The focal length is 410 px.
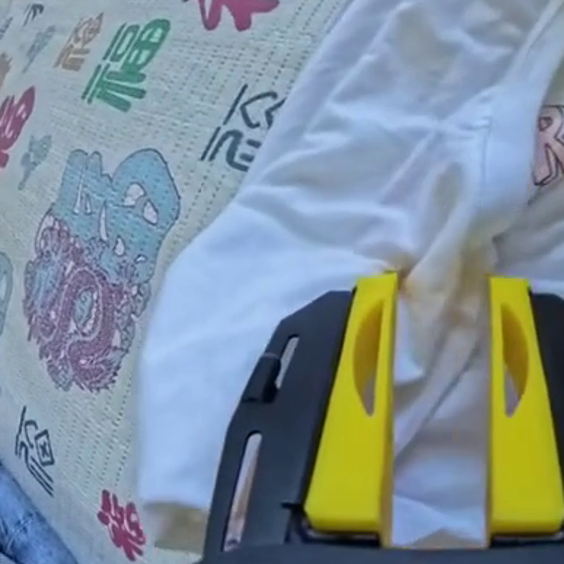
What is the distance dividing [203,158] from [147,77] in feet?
0.389

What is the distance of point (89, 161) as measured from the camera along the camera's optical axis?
34.3 cm

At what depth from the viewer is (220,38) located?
11.60 inches

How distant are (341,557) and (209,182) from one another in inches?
9.70

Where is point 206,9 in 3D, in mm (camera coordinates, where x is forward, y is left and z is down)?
(312, 82, -224)

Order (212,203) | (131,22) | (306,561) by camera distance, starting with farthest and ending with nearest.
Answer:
(131,22)
(212,203)
(306,561)

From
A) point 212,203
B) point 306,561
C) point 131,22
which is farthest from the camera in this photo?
point 131,22

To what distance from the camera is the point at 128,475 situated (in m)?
0.273

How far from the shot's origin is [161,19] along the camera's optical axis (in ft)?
1.116

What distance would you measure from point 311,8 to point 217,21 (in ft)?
0.279

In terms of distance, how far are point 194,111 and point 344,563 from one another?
297mm

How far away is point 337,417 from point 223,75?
27.4 centimetres

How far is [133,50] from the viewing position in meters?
0.349

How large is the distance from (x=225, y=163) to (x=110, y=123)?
14.9 cm

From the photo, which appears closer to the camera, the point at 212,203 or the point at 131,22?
the point at 212,203

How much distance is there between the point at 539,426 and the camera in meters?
0.064

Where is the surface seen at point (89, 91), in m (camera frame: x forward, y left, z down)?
(0.372, 0.202, -0.176)

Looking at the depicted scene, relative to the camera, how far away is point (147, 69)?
1.079 feet

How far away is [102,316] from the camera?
30.1 cm

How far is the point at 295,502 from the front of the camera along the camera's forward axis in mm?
68

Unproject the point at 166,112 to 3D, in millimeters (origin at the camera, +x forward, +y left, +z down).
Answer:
(304, 95, -124)
